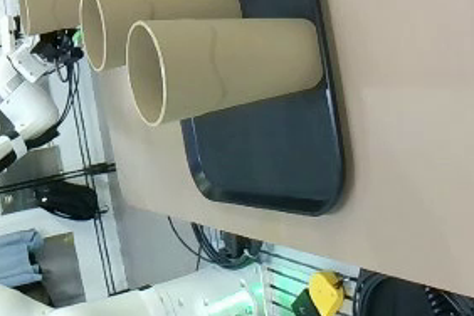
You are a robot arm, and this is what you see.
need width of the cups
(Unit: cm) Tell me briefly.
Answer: It measures about 7.3 cm.
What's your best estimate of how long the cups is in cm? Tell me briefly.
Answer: Looks like 16.7 cm.
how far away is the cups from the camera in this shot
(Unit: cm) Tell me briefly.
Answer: 46.6 cm from the camera.
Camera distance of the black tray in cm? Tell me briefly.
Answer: I'd say 60.6 cm.
